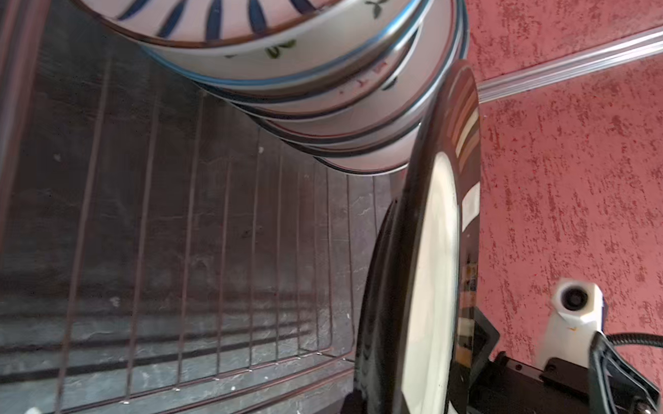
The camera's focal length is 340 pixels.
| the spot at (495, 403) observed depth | 25 cm. |
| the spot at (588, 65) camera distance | 66 cm. |
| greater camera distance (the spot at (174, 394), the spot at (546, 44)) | The spot at (546, 44). |
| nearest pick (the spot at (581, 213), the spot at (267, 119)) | The spot at (267, 119). |
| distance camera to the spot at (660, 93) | 60 cm. |
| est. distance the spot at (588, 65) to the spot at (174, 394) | 87 cm. |
